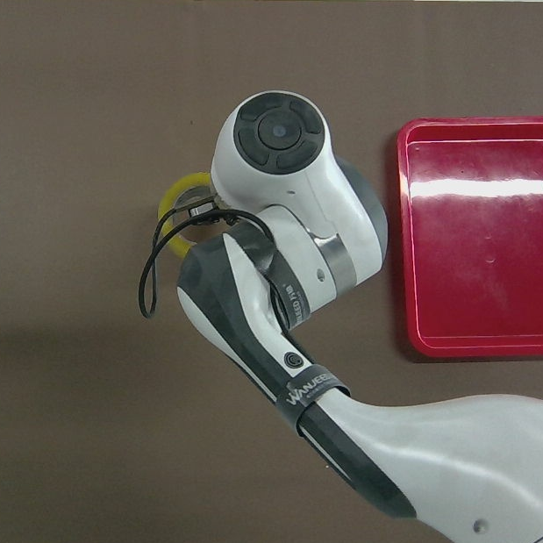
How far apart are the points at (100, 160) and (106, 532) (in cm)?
51.8
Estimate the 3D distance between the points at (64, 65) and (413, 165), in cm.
52.9
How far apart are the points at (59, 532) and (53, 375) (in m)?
0.21
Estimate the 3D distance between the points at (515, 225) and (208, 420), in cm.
51.5
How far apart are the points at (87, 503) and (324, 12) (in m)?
0.78
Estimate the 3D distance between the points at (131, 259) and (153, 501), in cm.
33.3
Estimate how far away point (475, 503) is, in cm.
35.7
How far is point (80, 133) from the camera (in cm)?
87.9
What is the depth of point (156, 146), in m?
0.88
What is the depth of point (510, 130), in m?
0.85
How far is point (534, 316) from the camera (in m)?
0.84
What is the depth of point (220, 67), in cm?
88.7
